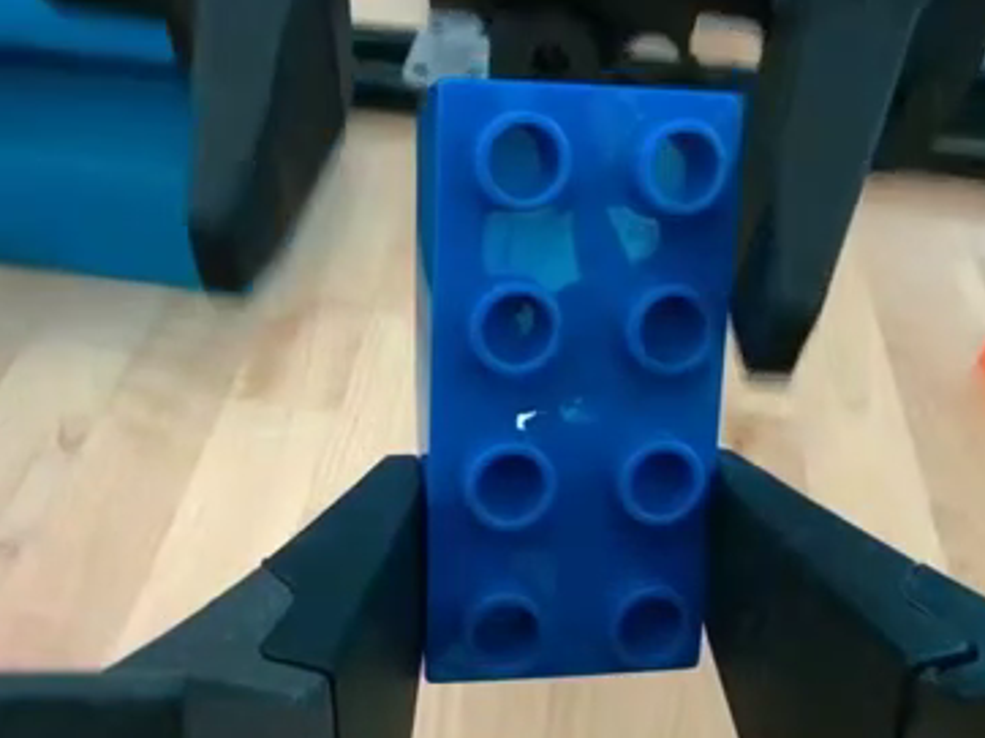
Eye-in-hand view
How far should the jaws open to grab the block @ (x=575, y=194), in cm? 3 centimeters.
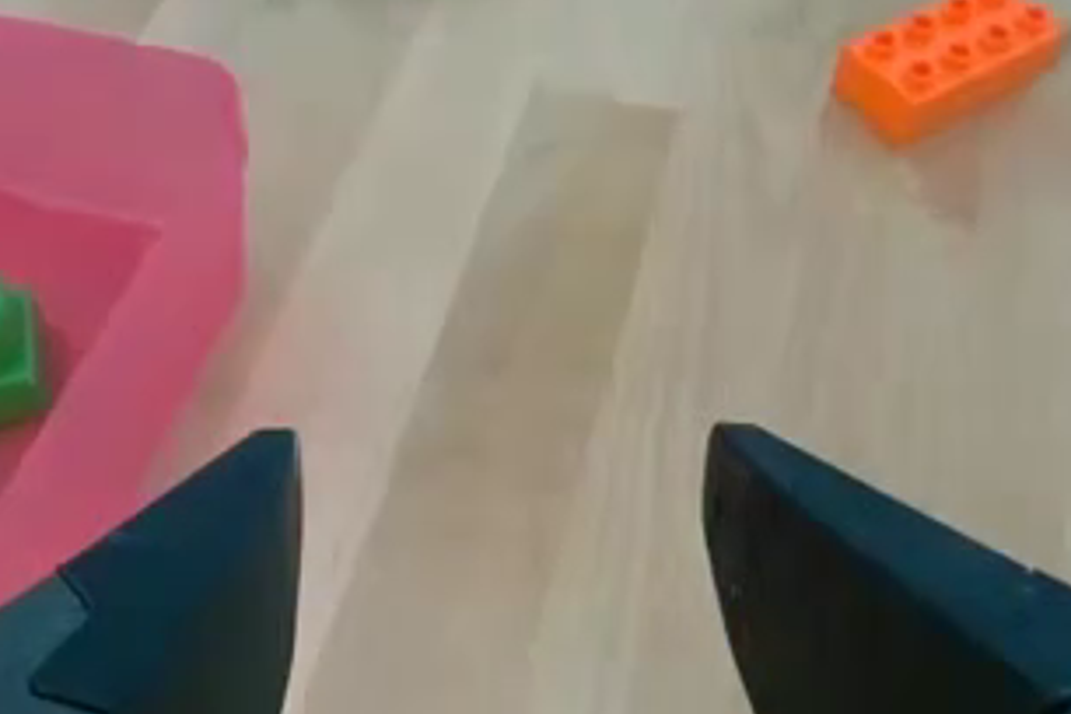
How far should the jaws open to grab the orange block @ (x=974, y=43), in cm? 4 centimeters.
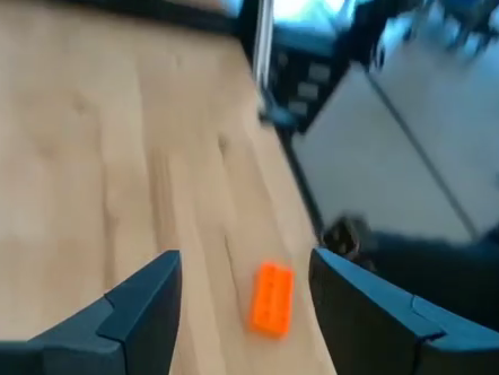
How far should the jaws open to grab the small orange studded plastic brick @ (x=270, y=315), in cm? 4 centimeters.
